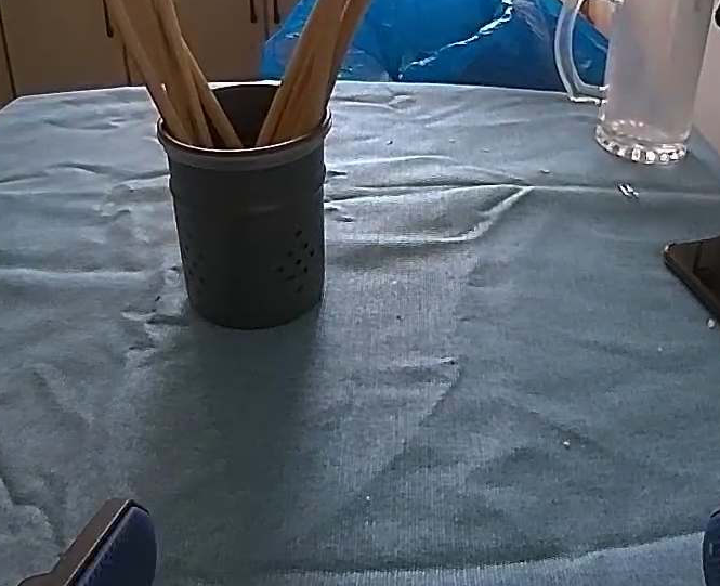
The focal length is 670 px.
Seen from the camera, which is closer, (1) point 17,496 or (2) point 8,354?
(1) point 17,496

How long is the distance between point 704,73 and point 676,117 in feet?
1.152

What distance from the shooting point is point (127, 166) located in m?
0.491

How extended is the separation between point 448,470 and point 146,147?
1.250 ft

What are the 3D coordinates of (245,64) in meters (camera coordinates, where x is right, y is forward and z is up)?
(-0.285, 1.532, 0.550)

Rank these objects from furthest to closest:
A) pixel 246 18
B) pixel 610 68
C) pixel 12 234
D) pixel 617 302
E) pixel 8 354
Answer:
pixel 246 18
pixel 610 68
pixel 12 234
pixel 617 302
pixel 8 354

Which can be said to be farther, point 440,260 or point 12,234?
point 12,234

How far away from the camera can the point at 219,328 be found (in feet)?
1.097

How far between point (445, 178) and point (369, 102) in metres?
0.161

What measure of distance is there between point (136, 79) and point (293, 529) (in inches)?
61.50

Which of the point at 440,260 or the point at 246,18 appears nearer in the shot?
the point at 440,260

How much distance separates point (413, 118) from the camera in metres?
0.550

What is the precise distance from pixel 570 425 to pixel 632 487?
42 mm

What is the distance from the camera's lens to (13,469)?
0.259 meters

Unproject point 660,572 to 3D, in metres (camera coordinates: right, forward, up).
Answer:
(0.110, 0.213, -0.104)

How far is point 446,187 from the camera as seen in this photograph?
447 millimetres

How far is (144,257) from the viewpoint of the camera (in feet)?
1.274

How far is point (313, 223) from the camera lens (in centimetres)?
31.9

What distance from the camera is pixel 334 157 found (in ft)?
1.606

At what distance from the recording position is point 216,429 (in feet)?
0.920

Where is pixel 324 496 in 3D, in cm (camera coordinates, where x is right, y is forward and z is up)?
(-1.5, 25.1, -7.9)

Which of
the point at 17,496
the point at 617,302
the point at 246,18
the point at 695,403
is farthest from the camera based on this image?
the point at 246,18

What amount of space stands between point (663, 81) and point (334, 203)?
27.2 centimetres
